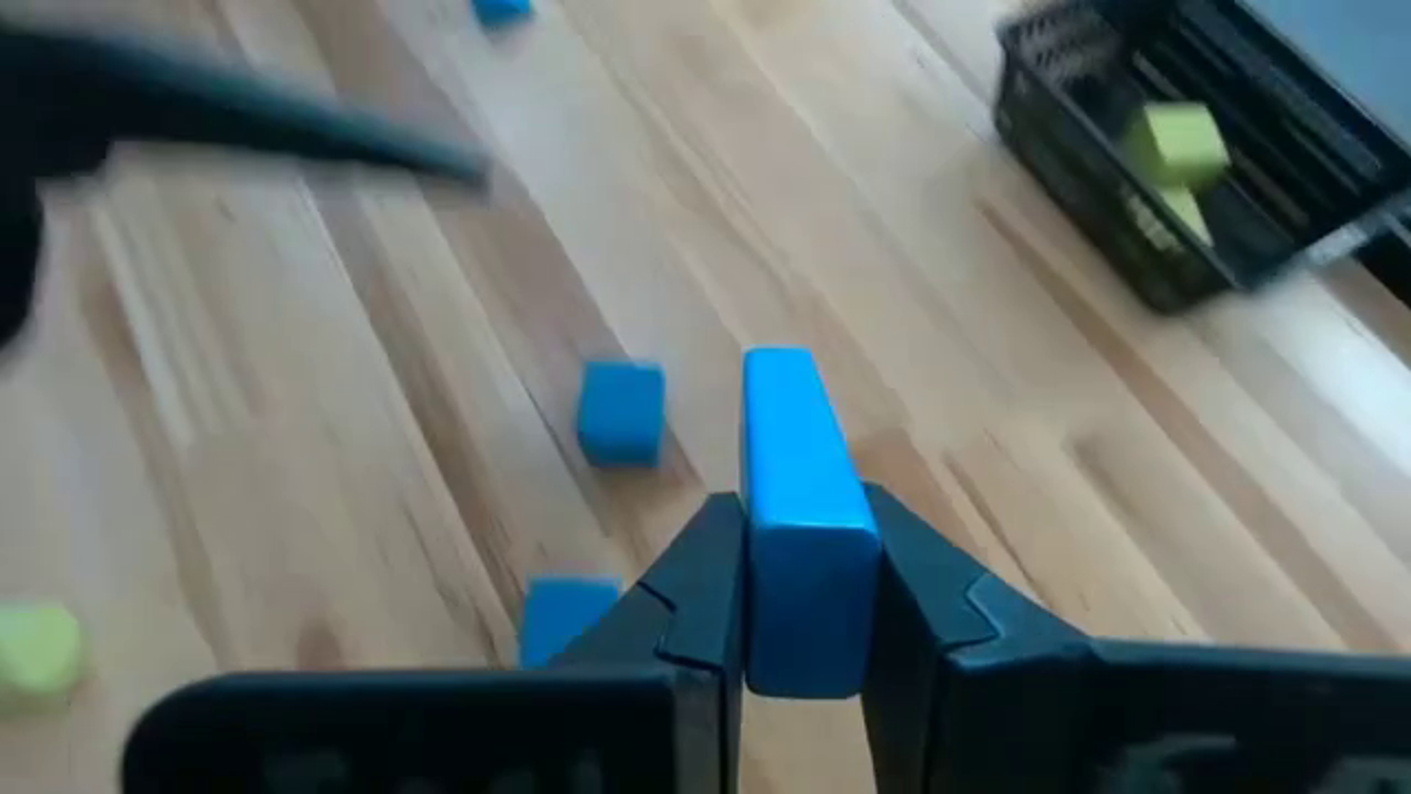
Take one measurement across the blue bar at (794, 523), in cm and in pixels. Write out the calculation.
Real size ≈ 1.4 cm
Opposite edges: (749, 525), (870, 521)
Size in pixels = √((870 − 749)² + (525 − 521)²) = 121 px
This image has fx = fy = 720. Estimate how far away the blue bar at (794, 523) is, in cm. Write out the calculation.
Distance from the camera = focal length × real size ÷ size in pixels = 720 × 1.4 ÷ 121 = 8.3 cm
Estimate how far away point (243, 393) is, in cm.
29.2
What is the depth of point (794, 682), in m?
0.086
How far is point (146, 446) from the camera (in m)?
0.282
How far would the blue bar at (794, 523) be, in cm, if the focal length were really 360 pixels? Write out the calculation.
Distance from the camera = focal length × real size ÷ size in pixels = 360 × 1.4 ÷ 121 = 4.2 cm
